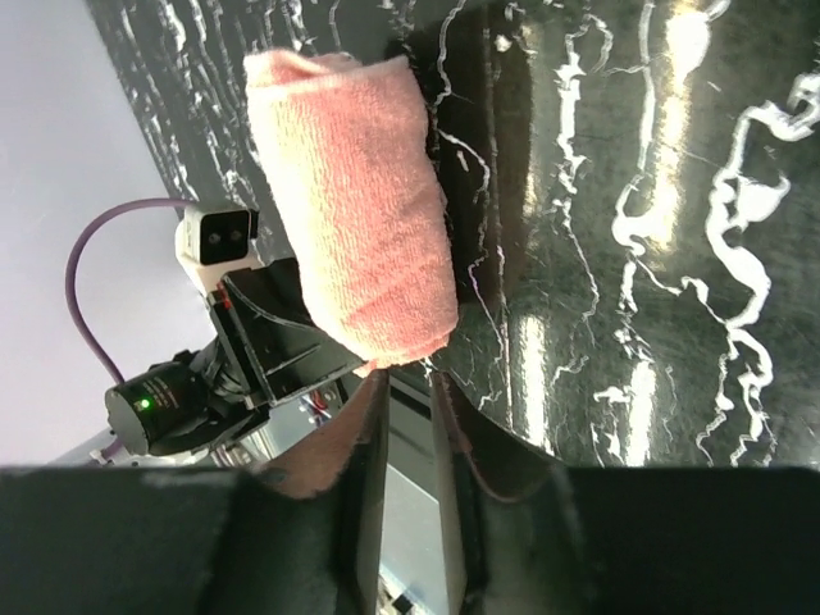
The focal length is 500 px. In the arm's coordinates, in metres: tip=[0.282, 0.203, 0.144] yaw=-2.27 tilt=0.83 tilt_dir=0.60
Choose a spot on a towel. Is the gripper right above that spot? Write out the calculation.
Towel: pixel (337, 124)
Where the gripper would land: (630, 223)
Error right in the image ≈ -0.113 m
Error up in the image ≈ 0.035 m
Image right, in the arm's axes = (cos(yaw), sin(yaw)) = (cos(-2.27), sin(-2.27)) = (-0.644, -0.765)
Image up, in the arm's axes = (-sin(yaw), cos(yaw)) = (0.765, -0.644)
Move = error right × image right + error up × image up = -0.113 × (-0.644, -0.765) + 0.035 × (0.765, -0.644) = (0.100, 0.064) m
Target = tip + move = (0.282, 0.203) + (0.100, 0.064) = (0.382, 0.267) m
Distance to move = √(0.100² + 0.064²) = 0.119 m
Lined up (within 0.02 m)? 0.119 ≥ 0.02, so no
